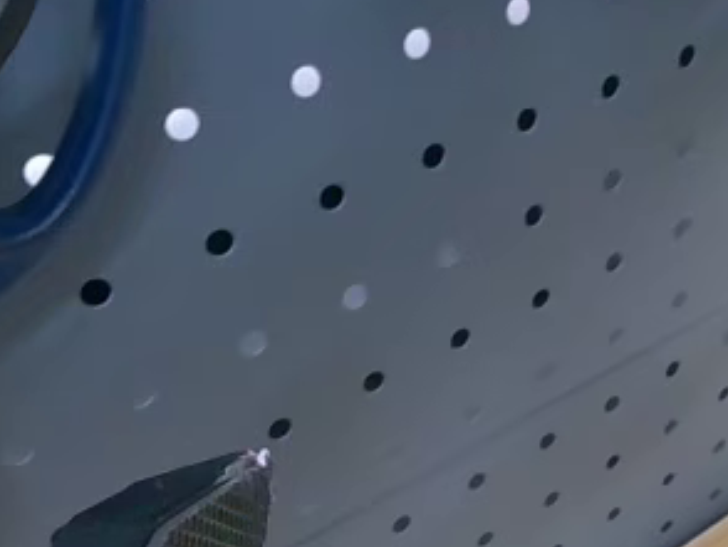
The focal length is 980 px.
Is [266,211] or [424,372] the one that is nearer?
[266,211]

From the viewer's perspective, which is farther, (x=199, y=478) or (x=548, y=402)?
(x=548, y=402)

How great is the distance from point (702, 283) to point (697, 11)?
81 mm

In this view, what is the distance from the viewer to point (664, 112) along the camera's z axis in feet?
0.744

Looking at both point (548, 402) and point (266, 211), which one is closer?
point (266, 211)

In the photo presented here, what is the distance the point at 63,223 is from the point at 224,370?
0.056 metres

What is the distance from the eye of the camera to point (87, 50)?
14.4 cm

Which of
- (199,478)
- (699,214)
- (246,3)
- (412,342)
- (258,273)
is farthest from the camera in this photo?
(699,214)

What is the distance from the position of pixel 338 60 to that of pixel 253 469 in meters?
0.098

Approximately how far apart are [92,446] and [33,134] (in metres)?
0.062

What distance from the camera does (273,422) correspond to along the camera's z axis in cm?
21.0

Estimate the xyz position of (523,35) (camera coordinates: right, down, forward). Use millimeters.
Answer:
(32, -47, 197)

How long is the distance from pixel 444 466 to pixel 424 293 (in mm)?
55

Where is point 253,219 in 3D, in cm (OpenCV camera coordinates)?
(-1.9, -0.9, 18.5)

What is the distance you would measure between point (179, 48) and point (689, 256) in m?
0.150

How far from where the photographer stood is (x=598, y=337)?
0.253 m

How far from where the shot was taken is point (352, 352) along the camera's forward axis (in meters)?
0.212

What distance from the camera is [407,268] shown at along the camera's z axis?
0.209 meters

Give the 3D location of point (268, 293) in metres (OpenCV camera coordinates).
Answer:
(-0.018, 0.004, 0.195)

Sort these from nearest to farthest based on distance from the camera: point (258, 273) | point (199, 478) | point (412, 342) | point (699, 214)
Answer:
point (199, 478) < point (258, 273) < point (412, 342) < point (699, 214)

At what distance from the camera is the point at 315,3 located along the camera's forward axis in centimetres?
17.3

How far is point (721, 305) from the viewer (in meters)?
0.275

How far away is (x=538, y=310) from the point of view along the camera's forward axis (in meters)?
0.237
